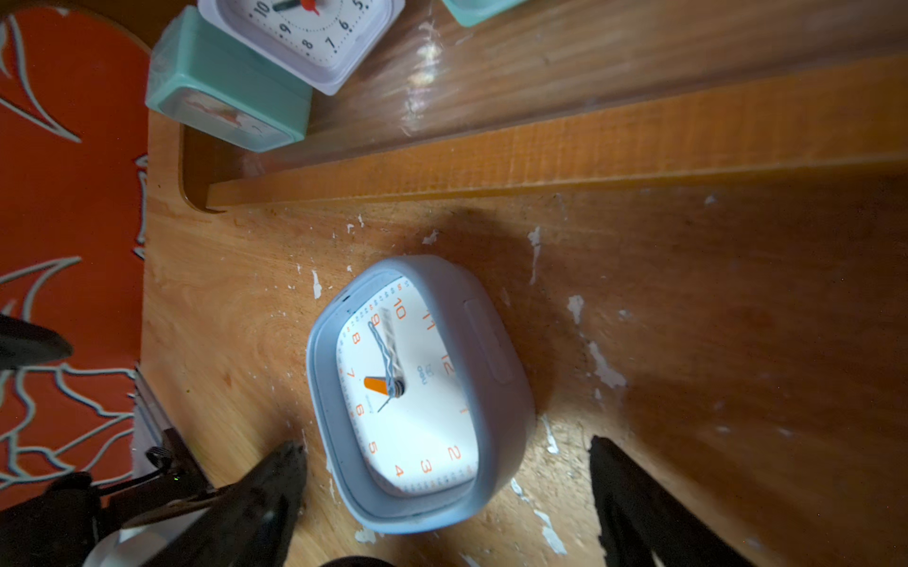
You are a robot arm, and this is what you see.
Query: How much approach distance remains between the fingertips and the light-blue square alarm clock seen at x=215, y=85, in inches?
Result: 4.1in
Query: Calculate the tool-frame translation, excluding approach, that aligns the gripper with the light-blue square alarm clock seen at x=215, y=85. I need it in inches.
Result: 4.2in to the left / 3.8in up
